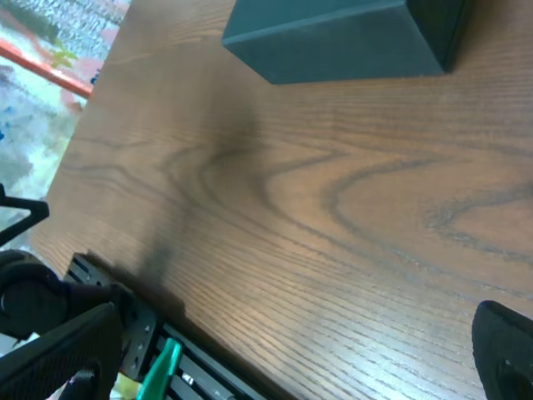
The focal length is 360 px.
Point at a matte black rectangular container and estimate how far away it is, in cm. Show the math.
Pixel: (307, 40)
Endpoints: (223, 42), (456, 42)
Size in the image = 456 - 223 = 233 px
Physical size ≈ 20.6 cm
Depth = focal length · physical size / size in the image = 360 · 20.6 / 233 = 31.8 cm
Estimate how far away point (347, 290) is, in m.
0.278
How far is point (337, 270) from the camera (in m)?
0.289
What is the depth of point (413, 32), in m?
0.243
